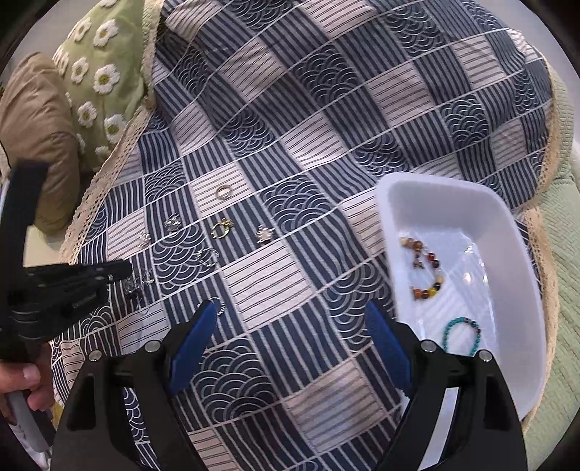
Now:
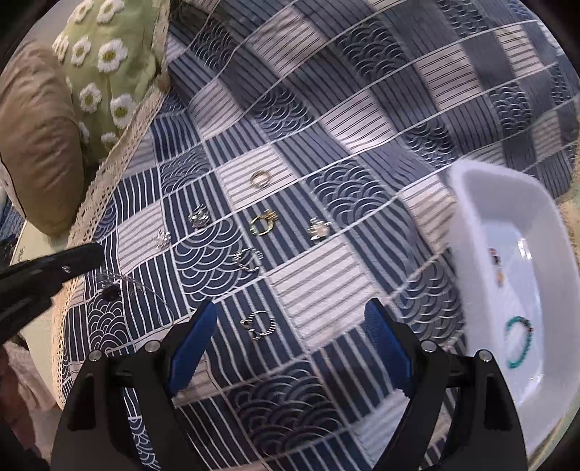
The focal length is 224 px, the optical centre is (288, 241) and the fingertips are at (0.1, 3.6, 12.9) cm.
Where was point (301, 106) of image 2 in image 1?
[264, 127]
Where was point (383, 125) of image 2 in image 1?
[336, 143]
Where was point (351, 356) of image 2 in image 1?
[283, 337]
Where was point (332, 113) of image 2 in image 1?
[290, 133]
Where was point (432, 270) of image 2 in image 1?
[365, 270]
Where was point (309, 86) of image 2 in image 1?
[271, 109]
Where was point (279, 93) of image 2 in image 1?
[245, 116]
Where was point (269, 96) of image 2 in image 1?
[237, 118]
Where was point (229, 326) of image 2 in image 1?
[190, 309]
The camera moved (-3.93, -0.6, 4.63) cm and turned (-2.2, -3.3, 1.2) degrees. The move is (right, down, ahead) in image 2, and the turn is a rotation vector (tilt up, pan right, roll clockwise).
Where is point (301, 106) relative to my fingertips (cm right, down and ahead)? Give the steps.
Match in image 1: (264, 127)
Lens distortion: too large to triangulate
Estimated depth ≈ 25.7 cm
Right of the camera ≈ 1.8 cm
Down from the camera ≈ -17.9 cm
Offset = (right, down, depth) - fingertips = (1.8, -17.9, 25.7) - (0.1, 3.6, 12.9) = (1.7, -21.5, 12.8) cm
Between the fingers? no
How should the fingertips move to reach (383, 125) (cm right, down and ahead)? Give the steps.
Match in image 1: (336, 143)
Lens distortion: too large to triangulate
Estimated depth ≈ 24.2 cm
Right of the camera ≈ 12.4 cm
Down from the camera ≈ -15.0 cm
Offset = (right, down, depth) - fingertips = (12.4, -15.0, 24.2) - (0.1, 3.6, 12.9) = (12.3, -18.6, 11.3) cm
Between the fingers? no
